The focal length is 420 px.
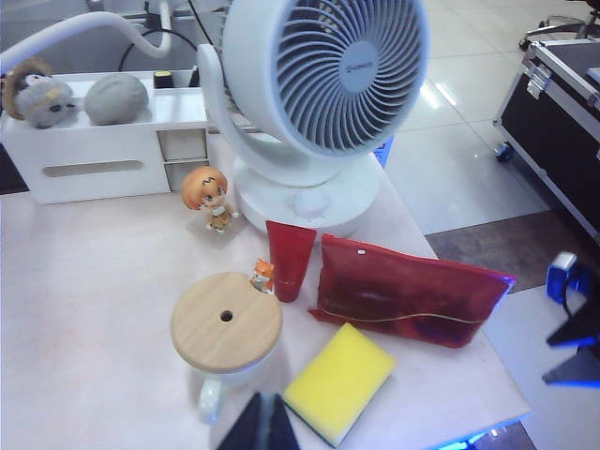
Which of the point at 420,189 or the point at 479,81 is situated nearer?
the point at 420,189

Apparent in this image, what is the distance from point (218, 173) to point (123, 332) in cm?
20.9

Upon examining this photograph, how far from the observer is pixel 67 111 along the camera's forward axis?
1.688 ft

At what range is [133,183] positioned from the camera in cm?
58.8

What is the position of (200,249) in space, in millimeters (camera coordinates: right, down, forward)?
(-141, 31, 555)

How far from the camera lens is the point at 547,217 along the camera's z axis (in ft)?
5.729

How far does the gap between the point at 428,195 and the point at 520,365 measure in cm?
74.4

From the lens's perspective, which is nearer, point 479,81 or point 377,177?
point 377,177

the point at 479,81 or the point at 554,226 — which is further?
the point at 479,81

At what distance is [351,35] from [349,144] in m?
0.110

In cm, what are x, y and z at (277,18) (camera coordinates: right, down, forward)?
(-2.5, -17.4, 35.7)

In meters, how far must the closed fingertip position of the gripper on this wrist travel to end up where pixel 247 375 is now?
0.326

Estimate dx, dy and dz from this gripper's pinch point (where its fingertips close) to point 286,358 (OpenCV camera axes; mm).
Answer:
(-15, 108, 373)

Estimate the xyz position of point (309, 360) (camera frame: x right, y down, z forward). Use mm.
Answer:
(2, 148, 469)

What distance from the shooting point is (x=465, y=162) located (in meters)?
1.939

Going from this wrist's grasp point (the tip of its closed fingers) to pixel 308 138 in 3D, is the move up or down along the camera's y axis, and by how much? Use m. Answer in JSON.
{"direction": "up", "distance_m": 0.128}

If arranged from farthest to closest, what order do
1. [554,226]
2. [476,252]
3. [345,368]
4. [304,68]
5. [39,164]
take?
[554,226]
[476,252]
[39,164]
[345,368]
[304,68]

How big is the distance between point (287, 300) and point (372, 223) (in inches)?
7.11

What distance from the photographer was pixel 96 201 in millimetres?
594

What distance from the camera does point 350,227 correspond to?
0.558 m

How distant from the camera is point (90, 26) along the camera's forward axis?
0.346 metres

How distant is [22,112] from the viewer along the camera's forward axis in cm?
48.5

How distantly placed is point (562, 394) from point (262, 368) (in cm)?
116.7

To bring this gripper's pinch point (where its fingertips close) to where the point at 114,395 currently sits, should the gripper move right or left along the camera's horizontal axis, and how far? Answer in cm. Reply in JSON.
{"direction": "left", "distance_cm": 18.4}

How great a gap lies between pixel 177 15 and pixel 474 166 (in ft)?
5.296

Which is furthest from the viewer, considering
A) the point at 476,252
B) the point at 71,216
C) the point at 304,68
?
the point at 476,252

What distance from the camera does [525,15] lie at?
313.2 cm
